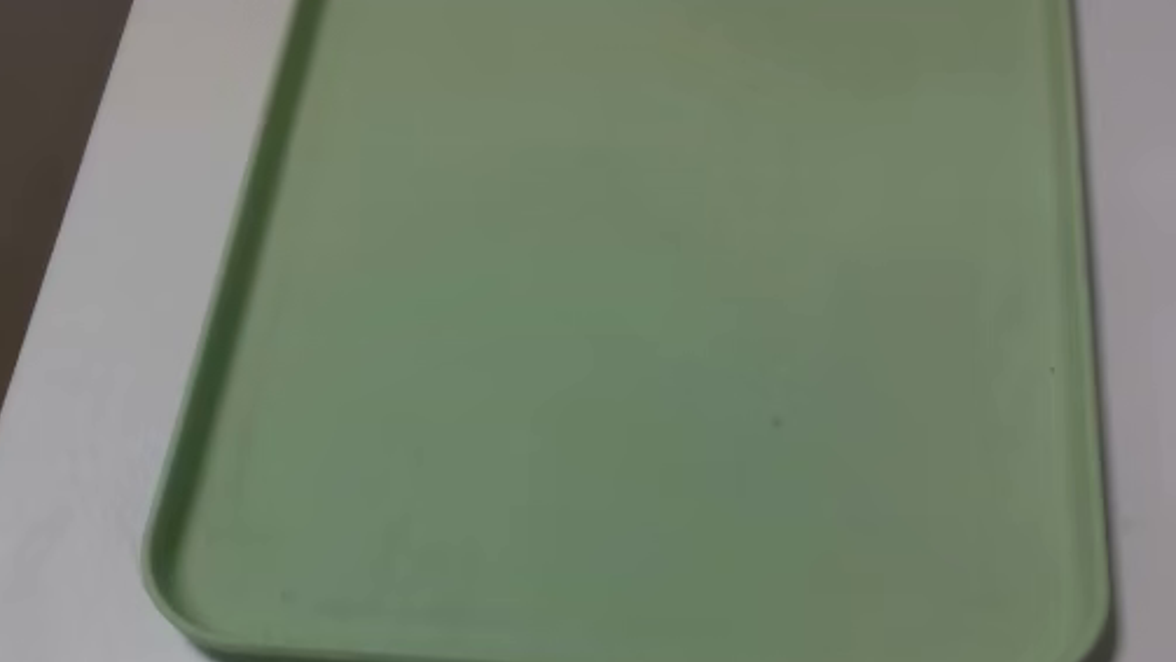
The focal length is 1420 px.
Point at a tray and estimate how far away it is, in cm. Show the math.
Pixel: (646, 349)
Edges: (202, 343), (1093, 343)
Apparent size = 1093 − 202 = 891 px
Physical size ≈ 26.9 cm
Distance = focal length × physical size ÷ apparent size = 1420 × 26.9 ÷ 891 = 42.9 cm
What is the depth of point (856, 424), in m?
0.415
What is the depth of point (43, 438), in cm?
45.8
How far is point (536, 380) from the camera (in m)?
0.439
